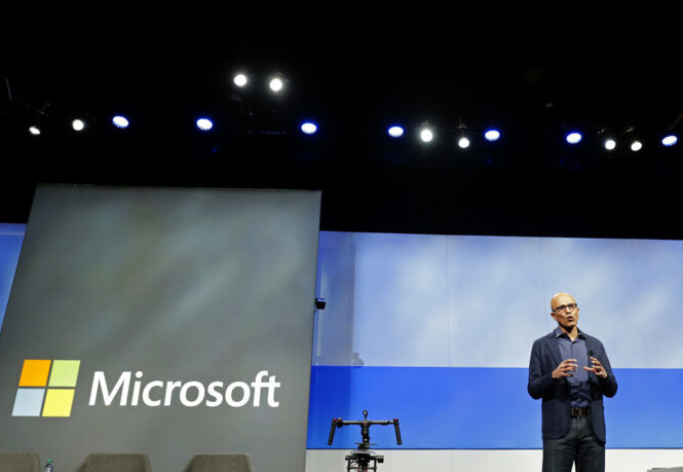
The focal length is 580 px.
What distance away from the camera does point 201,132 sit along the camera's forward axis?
18.9ft

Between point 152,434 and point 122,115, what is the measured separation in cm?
297

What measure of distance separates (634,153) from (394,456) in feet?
12.6

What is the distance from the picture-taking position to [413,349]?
644 centimetres

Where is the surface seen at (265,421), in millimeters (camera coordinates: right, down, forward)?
(-669, 1629, 5142)

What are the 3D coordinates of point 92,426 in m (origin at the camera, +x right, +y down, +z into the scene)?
(-2.17, 1.66, 5.10)

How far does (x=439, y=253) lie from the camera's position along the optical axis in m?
6.85

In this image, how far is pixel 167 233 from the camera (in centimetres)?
580

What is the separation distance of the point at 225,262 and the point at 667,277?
5018 millimetres

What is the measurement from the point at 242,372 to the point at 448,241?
2931 mm

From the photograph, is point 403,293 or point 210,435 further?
point 403,293

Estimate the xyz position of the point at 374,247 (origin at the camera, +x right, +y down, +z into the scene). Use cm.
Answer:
(38, 13, 683)

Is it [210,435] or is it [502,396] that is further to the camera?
[502,396]

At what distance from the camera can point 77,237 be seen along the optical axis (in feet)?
18.9

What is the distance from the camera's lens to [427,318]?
6576 mm

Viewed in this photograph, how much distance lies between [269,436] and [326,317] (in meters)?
1.72

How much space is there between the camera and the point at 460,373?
6.33 meters

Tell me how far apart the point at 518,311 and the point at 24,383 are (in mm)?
5058

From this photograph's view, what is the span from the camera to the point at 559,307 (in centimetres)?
420

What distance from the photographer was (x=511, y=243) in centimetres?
690

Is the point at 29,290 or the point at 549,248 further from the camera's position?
the point at 549,248
